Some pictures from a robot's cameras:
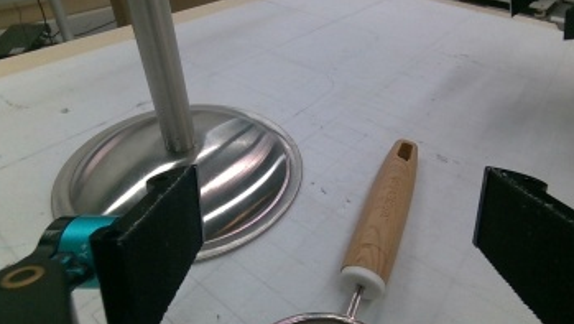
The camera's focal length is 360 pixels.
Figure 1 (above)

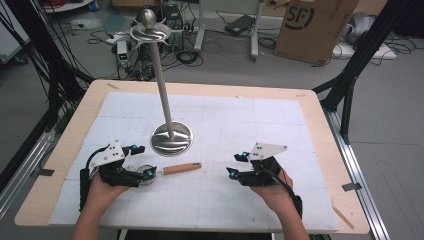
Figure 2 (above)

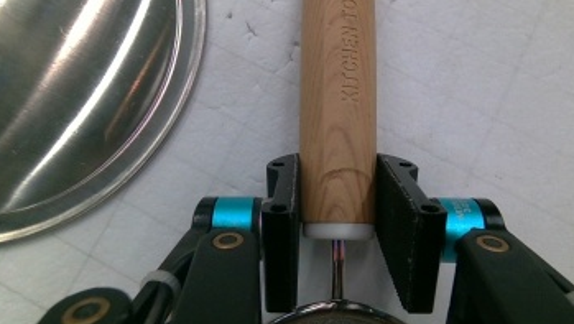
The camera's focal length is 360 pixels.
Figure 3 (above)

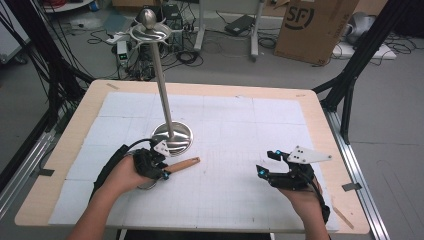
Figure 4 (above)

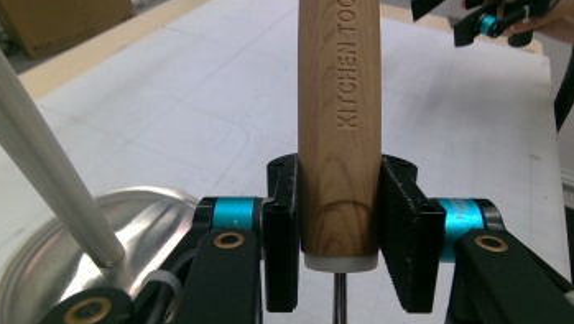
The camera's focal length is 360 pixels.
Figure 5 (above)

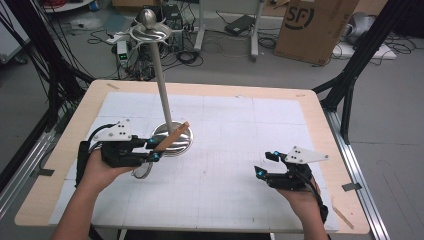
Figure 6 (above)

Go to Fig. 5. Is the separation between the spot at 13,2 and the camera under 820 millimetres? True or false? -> false
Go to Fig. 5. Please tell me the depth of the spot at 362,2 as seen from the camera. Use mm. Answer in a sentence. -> I'd say 86 millimetres.
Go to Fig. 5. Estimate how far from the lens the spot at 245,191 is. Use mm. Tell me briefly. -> Estimated at 299 millimetres.
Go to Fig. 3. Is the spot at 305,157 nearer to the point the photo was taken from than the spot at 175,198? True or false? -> true
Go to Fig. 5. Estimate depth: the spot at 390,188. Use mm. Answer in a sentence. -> I'd say 79 millimetres.
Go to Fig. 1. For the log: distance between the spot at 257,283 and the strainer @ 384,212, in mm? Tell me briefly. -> Around 72 millimetres.
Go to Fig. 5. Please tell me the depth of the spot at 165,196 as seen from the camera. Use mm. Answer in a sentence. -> Its depth is about 289 millimetres.
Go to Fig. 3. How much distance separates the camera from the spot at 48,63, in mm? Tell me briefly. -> Approximately 117 millimetres.
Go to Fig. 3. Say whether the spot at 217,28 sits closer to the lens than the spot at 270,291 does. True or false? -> false
